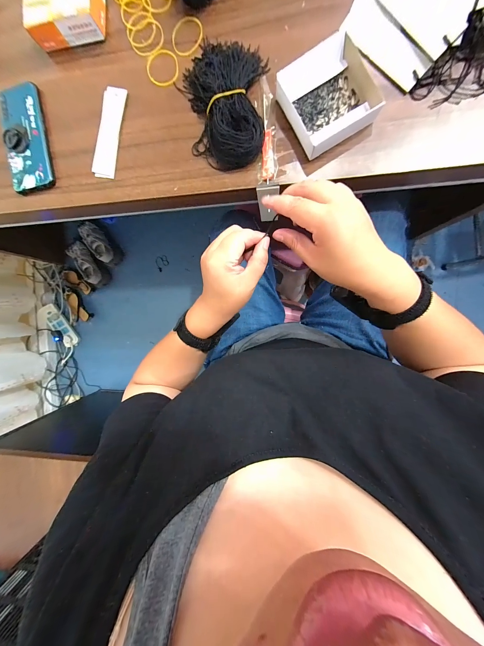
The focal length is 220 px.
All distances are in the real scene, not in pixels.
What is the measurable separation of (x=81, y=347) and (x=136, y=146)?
115.4cm

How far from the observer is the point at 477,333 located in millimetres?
272

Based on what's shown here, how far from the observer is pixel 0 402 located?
0.963 metres

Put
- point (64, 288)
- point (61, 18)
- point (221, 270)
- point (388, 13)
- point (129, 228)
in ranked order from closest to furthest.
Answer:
1. point (221, 270)
2. point (388, 13)
3. point (61, 18)
4. point (129, 228)
5. point (64, 288)

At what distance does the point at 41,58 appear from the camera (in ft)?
1.220

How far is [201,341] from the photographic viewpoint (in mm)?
317

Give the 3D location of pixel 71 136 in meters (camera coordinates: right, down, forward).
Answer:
(-0.272, -0.299, 0.360)

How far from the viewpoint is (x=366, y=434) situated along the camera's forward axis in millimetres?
192

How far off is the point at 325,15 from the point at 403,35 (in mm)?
107

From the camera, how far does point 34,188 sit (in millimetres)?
365

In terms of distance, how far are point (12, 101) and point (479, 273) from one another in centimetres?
153.2

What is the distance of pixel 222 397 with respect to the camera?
0.781ft

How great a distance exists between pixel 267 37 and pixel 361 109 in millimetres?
166

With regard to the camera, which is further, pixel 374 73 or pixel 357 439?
pixel 374 73

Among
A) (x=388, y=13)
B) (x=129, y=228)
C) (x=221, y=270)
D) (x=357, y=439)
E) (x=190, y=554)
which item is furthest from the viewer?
(x=129, y=228)

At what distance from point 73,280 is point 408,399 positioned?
142.9cm

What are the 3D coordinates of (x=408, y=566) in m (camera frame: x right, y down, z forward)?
(0.098, 0.144, 0.133)

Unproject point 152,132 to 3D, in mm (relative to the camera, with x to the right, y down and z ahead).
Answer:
(-137, -291, 342)

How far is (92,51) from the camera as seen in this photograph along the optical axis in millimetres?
353

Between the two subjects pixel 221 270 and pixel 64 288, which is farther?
pixel 64 288

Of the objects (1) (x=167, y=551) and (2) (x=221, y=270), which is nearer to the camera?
(1) (x=167, y=551)

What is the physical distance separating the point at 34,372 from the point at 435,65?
1523 mm

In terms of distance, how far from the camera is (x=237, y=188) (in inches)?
13.08
